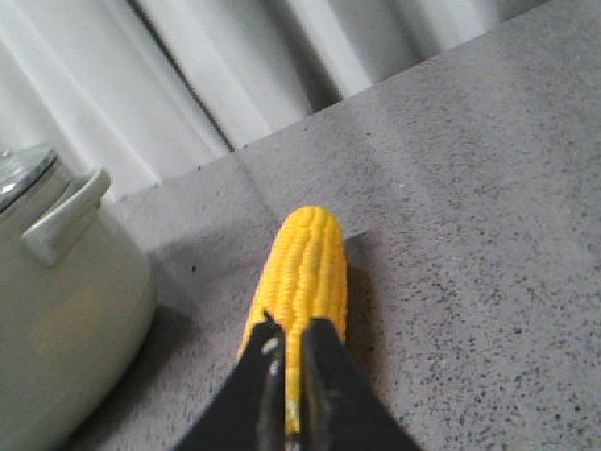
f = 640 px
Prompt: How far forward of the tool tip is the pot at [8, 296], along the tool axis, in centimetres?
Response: Approximately 21.1 centimetres.

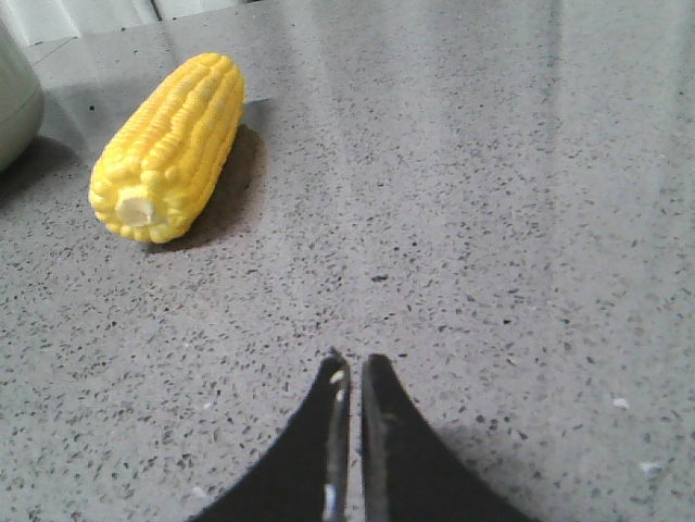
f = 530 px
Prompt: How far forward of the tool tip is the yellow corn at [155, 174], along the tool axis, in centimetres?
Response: Approximately 11.6 centimetres.

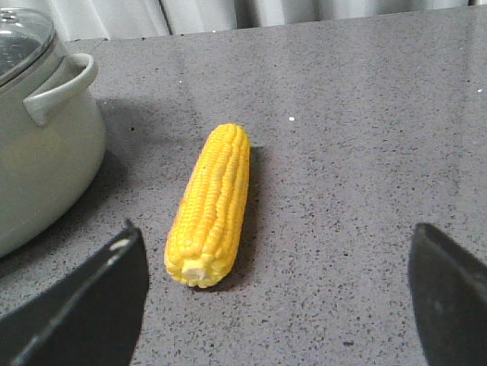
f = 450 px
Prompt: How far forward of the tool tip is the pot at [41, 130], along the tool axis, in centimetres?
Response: Approximately 23.6 centimetres.

